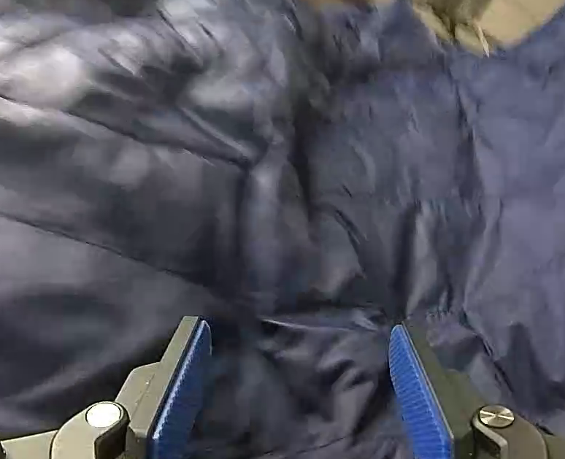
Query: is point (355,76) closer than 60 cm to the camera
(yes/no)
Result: yes
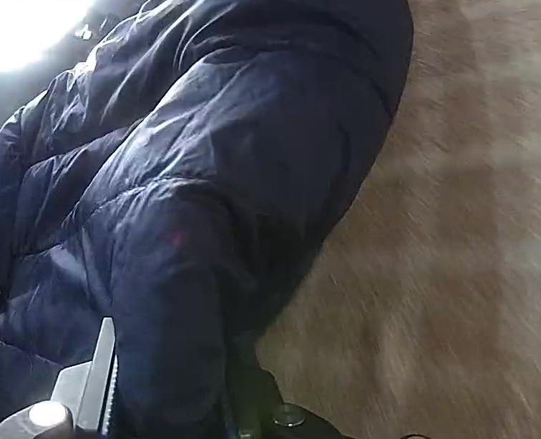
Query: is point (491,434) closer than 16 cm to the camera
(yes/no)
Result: yes
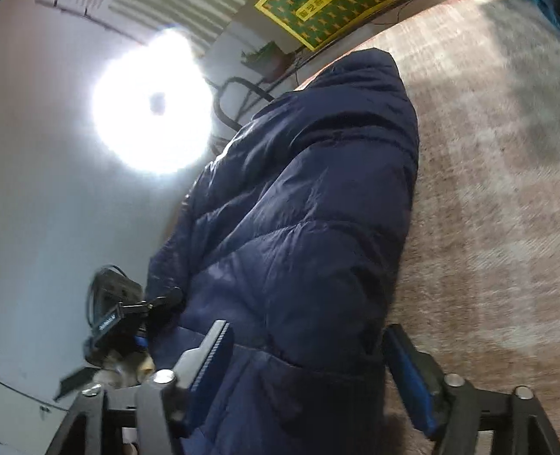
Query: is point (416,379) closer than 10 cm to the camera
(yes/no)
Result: yes
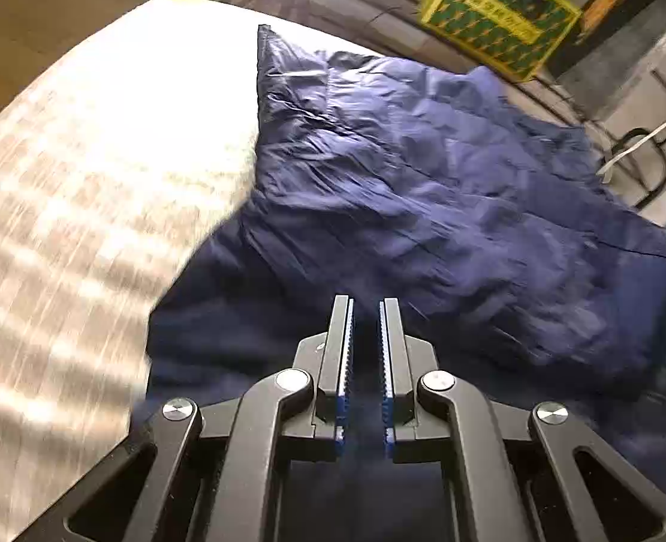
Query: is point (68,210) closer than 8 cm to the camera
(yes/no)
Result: no
